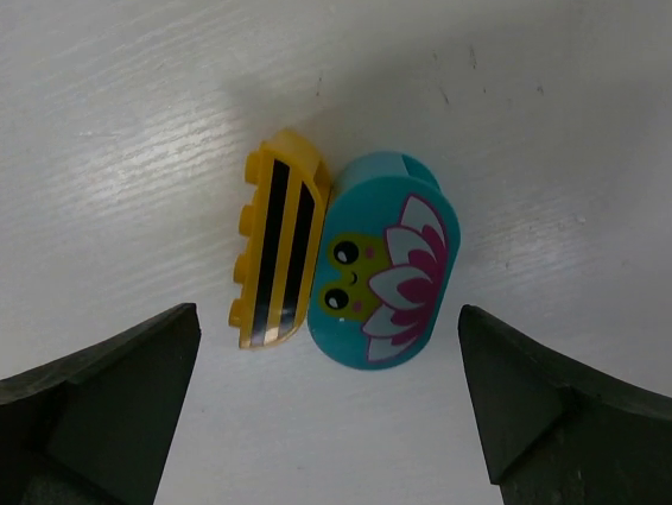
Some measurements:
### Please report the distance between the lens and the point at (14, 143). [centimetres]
15.6 centimetres

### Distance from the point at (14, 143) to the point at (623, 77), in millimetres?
196 millimetres

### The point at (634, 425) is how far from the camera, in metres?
0.058 metres

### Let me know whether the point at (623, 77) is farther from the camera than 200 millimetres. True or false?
False

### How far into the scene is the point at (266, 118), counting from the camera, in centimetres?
14.9 centimetres

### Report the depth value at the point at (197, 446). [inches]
8.1 inches

